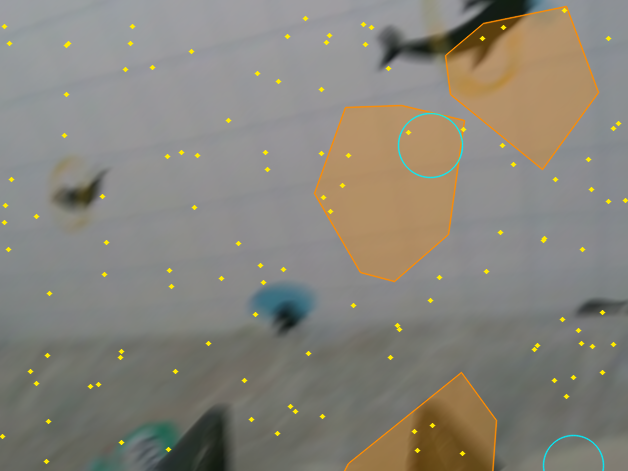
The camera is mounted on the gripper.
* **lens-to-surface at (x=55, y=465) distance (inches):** 26
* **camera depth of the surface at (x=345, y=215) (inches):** 26
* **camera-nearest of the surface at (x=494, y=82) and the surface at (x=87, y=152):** surface at (x=494, y=82)
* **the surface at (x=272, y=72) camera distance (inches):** 23
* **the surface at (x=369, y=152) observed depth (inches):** 24
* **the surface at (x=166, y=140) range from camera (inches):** 26
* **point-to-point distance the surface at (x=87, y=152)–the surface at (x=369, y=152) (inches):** 14
